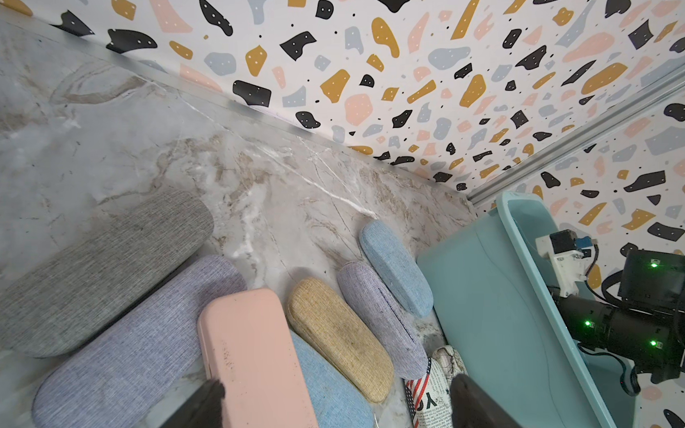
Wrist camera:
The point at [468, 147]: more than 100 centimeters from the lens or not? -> No.
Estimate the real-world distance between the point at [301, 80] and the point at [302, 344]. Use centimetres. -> 34.3 centimeters.
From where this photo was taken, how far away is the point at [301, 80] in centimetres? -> 42.1 centimeters.
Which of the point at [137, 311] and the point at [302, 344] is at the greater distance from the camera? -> The point at [302, 344].
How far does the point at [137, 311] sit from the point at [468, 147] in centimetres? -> 64.5 centimeters.
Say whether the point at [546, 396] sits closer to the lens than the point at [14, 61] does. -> No.
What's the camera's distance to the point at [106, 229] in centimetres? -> 21.2 centimeters.
